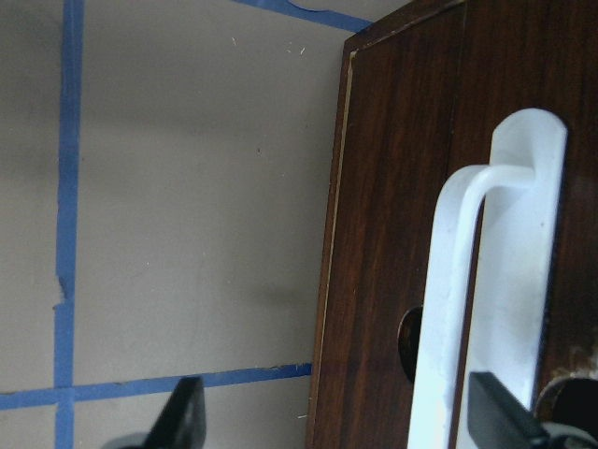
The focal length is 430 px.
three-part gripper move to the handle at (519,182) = 6.3 centimetres to the right, 7.4 centimetres up, 0.5 centimetres back.
